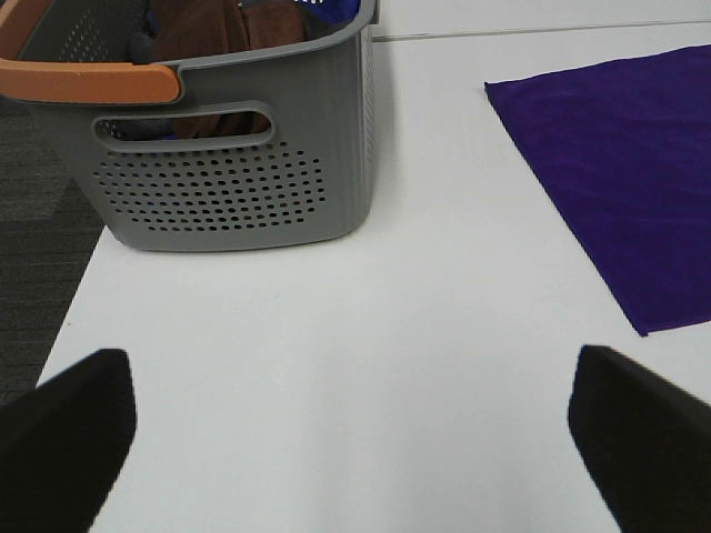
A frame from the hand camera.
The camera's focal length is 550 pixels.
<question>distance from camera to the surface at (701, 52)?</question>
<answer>Maybe 57.6 cm.</answer>
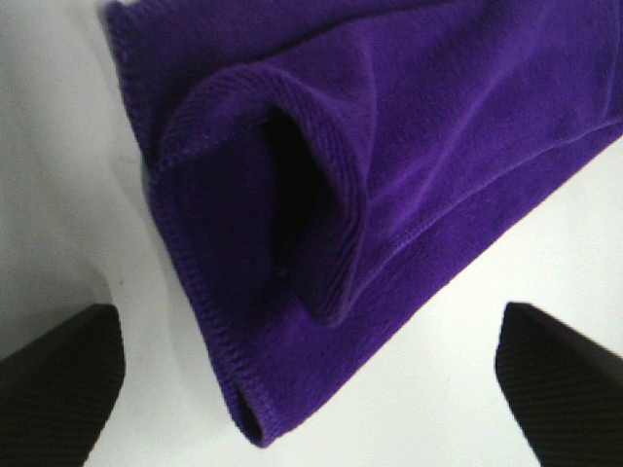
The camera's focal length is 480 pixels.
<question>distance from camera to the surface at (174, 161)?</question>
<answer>Maybe 12.2 cm.</answer>
